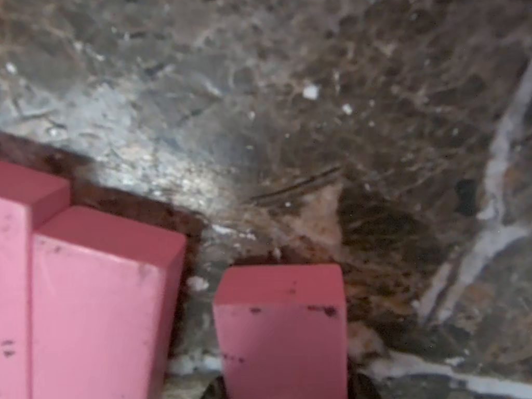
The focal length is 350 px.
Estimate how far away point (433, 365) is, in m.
0.095
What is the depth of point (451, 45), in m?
0.070
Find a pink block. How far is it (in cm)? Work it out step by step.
Pixel: (280, 357)
Edge pixels: (224, 382), (347, 378)
Apparent size = sqrt((347 - 224)^2 + (382 - 378)^2) = 123 px
True size ≈ 2.8 cm
Depth = focal length * true size / apparent size = 350 * 2.8 / 123 = 8.0 cm
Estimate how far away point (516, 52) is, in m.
0.069
